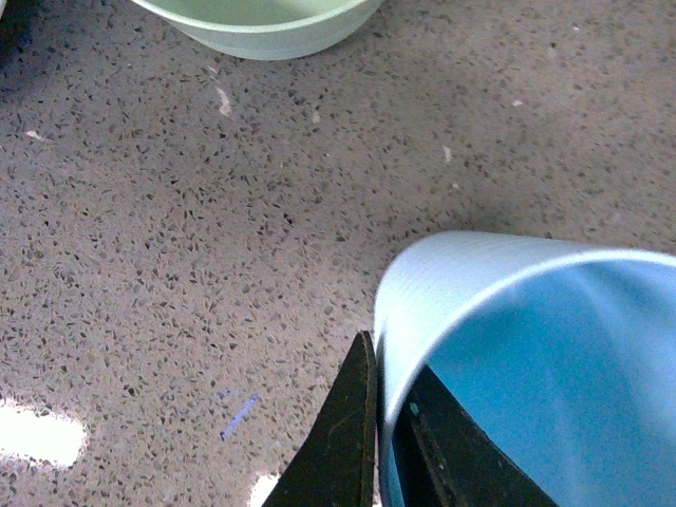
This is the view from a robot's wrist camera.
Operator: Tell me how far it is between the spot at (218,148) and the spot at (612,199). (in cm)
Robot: 15.7 cm.
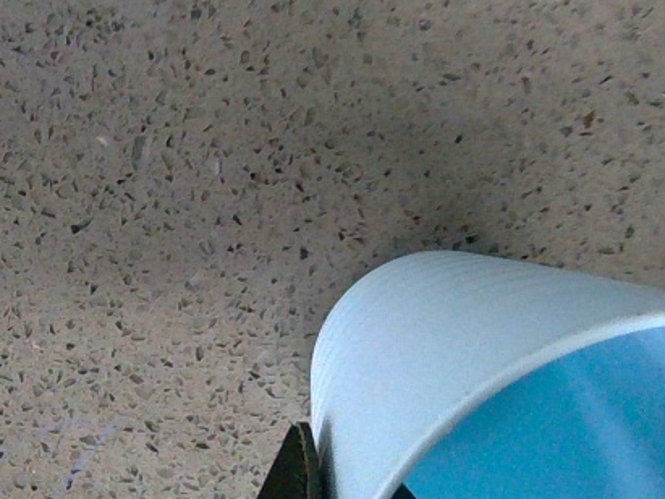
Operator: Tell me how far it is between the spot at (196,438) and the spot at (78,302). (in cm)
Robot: 4.4 cm.
